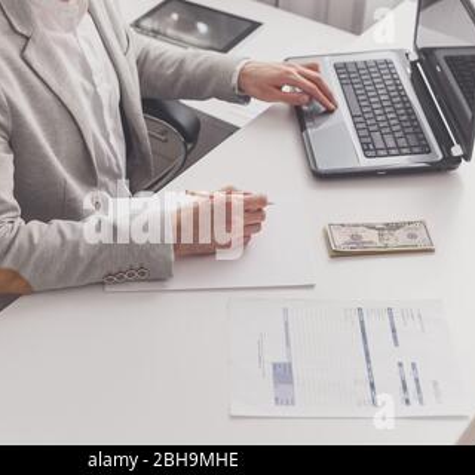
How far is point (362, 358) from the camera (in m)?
0.999
